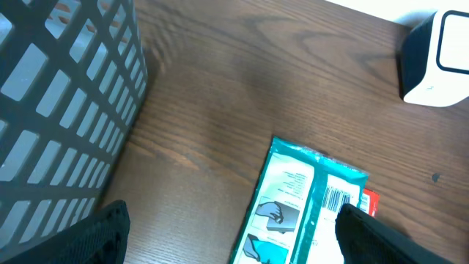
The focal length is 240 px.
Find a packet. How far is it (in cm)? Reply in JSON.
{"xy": [308, 183], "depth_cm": 30.7}
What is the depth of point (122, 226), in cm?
8.9
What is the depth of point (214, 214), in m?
0.298
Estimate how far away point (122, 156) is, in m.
0.304
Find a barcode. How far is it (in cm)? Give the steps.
Position in the image: (335, 196)
Opposite edges: (332, 211), (339, 190)
Apparent size = sqrt((339 - 332)**2 + (211 - 190)**2) = 22 px
True size ~ 2.8 cm
Depth = focal length * true size / apparent size = 240 * 2.8 / 22 = 30.5 cm
